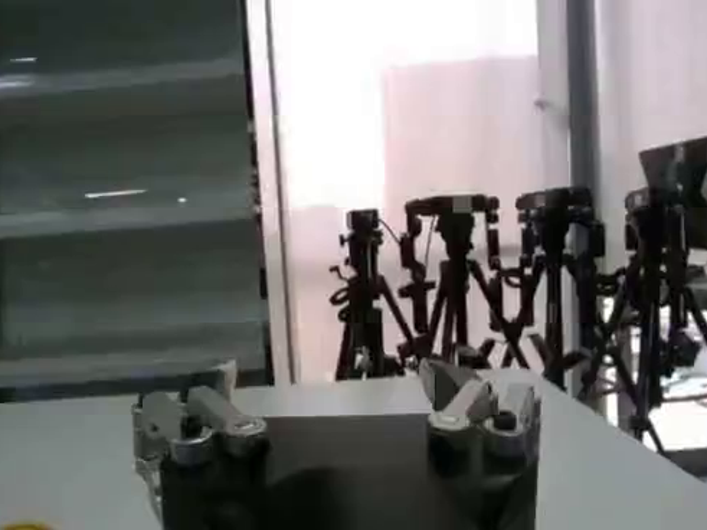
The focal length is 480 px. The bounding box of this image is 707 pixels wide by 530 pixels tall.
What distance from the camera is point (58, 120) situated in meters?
1.340

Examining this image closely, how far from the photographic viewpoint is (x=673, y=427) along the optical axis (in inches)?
71.50

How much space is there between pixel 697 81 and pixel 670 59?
126 millimetres

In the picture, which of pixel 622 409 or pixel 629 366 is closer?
pixel 629 366

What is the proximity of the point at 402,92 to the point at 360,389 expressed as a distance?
1.325 meters

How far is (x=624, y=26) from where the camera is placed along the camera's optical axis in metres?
1.762

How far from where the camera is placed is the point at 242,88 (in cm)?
124.7

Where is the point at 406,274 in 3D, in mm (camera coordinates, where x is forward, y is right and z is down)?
(1626, 176, 32)

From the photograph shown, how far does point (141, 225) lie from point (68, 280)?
550 millimetres

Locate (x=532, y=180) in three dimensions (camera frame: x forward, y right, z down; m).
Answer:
(1.780, 0.643, -0.304)

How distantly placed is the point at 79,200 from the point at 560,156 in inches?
65.52

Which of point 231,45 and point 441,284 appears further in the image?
point 231,45

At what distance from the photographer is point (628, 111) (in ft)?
5.840

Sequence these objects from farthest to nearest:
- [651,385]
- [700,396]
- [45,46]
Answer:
[700,396] > [45,46] > [651,385]

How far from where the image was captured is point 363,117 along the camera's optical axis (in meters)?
1.697

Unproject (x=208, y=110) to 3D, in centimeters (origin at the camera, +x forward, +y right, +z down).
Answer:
(140.7, -43.7, -46.2)

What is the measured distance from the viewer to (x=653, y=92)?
1.780 m

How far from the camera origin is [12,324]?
143.5 centimetres

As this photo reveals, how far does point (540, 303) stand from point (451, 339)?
1.289ft

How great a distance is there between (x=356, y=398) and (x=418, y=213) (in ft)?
2.478

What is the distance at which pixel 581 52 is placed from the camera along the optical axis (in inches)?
68.15

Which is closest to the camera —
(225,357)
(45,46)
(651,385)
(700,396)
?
(225,357)

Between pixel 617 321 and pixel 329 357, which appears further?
pixel 329 357
